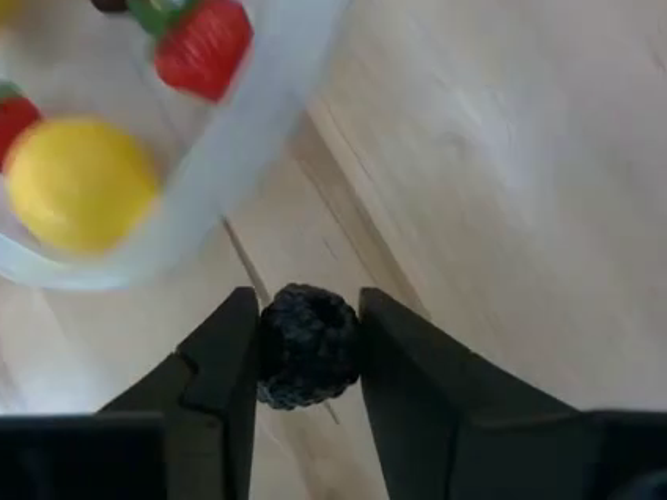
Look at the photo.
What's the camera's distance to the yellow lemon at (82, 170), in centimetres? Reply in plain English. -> Measured from the camera, the yellow lemon at (82, 170) is 16.3 centimetres away.
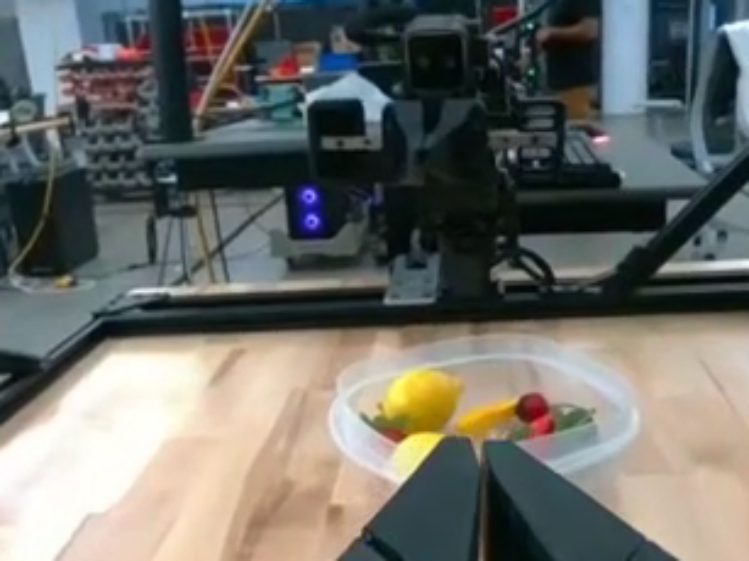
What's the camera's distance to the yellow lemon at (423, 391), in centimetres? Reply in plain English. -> Measured from the camera, the yellow lemon at (423, 391) is 46.1 centimetres away.
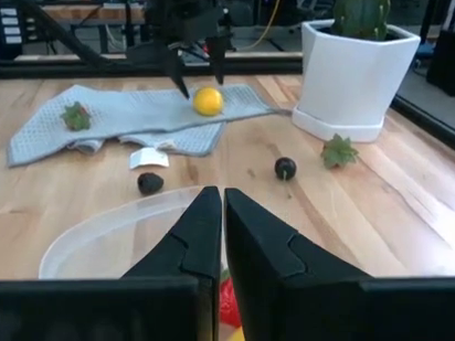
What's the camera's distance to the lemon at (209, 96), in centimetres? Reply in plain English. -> Measured from the camera, the lemon at (209, 96) is 54.0 centimetres away.
